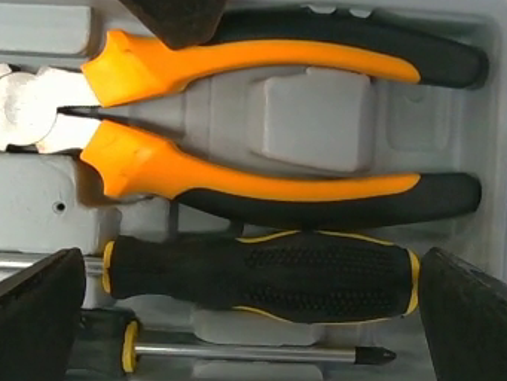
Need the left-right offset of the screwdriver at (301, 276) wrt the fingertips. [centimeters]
1.3 cm to the right to line up with the screwdriver at (301, 276).
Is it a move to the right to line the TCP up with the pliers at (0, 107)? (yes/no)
no
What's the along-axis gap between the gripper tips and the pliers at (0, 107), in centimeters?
Looks like 3.6 cm.
